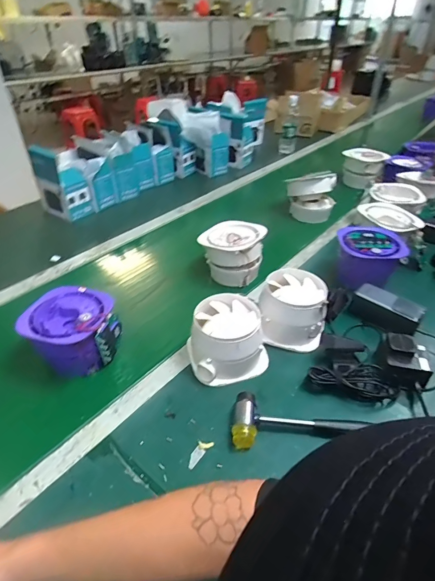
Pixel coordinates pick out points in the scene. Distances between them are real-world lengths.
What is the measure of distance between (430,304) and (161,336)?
1033mm

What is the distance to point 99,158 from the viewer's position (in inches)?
40.64

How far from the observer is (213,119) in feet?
4.021

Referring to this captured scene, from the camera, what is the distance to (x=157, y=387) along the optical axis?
60.0 centimetres

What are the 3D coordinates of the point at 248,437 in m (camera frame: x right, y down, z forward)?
(0.043, 0.208, 0.502)

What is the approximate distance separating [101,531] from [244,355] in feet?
1.044

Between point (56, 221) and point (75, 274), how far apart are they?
0.977 ft

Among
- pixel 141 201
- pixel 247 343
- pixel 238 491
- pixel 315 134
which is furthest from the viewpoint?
pixel 315 134

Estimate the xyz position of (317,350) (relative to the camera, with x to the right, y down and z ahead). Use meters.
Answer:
(0.180, 0.108, 0.636)

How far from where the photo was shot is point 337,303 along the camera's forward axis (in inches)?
29.63

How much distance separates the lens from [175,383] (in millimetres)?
608

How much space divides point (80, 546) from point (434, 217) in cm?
105.5

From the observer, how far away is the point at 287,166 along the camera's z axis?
1555 mm

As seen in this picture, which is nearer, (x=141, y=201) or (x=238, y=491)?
(x=238, y=491)

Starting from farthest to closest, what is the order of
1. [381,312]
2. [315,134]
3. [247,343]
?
[315,134]
[381,312]
[247,343]

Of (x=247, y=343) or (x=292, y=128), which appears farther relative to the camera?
(x=292, y=128)

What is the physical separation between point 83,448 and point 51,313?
24.4 cm

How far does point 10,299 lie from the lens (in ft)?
2.583

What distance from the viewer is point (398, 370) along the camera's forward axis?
0.582 m

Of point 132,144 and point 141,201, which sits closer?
point 132,144

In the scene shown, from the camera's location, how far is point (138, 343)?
148.2 centimetres

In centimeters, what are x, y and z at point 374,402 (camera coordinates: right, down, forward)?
(25.4, 18.1, 57.4)

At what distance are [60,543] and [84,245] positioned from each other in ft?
3.255
